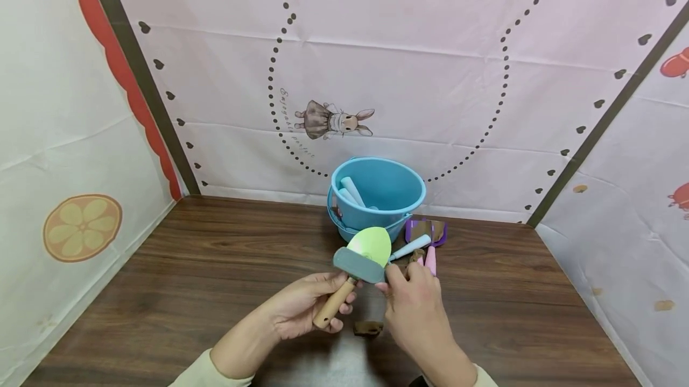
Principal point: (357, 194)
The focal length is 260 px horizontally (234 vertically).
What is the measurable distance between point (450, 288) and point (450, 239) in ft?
0.535

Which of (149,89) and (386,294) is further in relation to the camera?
(149,89)

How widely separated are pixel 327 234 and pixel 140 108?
1.594 feet

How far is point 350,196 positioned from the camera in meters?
0.598

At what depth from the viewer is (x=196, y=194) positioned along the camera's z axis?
0.723 metres

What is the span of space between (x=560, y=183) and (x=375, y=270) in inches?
22.12

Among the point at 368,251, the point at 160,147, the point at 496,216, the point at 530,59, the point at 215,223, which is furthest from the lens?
the point at 496,216

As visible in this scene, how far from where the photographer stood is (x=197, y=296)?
50.5 centimetres

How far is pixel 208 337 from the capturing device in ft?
1.486

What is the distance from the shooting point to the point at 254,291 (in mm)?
518

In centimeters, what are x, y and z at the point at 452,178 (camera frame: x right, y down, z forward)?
(24.5, -4.5, 67.9)

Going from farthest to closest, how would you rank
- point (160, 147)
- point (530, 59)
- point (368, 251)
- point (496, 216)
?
1. point (496, 216)
2. point (160, 147)
3. point (530, 59)
4. point (368, 251)

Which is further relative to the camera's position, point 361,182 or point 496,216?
point 496,216

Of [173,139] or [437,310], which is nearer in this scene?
[437,310]

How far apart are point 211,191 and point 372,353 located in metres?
0.588

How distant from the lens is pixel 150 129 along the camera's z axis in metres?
0.549

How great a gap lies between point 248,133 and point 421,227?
1.594 feet

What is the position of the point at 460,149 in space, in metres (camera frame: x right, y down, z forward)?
(0.244, -0.118, 0.627)

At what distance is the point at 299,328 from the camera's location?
0.358m

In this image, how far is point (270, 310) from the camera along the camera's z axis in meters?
0.338

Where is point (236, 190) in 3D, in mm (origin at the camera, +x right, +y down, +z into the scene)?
(-327, -11, 707)

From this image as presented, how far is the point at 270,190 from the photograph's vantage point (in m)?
0.707

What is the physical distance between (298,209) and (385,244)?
1.154 feet
